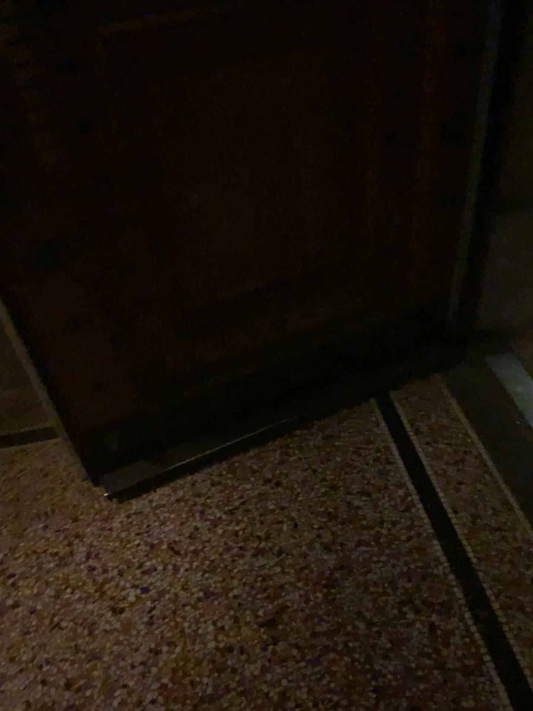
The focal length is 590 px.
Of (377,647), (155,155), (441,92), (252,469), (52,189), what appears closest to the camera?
(52,189)

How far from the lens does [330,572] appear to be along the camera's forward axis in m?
1.46

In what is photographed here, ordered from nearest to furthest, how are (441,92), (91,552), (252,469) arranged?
(441,92)
(91,552)
(252,469)

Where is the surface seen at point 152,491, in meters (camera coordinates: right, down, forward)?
(-0.32, 0.41, 1.69)

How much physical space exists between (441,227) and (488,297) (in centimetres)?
44

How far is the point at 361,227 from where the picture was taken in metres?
1.59

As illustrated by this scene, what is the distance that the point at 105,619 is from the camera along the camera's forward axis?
1.41 meters

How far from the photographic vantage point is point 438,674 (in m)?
1.26

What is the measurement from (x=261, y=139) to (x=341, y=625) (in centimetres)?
112

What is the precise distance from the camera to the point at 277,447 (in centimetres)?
178

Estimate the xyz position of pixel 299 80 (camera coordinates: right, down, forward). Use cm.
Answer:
(7, -58, 127)

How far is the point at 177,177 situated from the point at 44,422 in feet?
3.46

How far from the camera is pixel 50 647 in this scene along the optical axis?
1.38m

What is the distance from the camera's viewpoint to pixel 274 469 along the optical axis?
5.64 feet

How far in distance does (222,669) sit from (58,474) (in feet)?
2.52

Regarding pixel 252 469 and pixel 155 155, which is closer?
pixel 155 155

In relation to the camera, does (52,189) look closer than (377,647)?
Yes

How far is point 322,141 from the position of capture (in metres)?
1.38

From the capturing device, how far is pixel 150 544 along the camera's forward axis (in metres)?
1.56

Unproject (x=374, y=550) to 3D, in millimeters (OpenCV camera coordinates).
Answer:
(277, 511, 1493)

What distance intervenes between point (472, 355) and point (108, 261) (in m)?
1.28

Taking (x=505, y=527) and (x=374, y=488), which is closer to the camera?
(x=505, y=527)

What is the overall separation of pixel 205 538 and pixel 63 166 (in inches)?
38.6
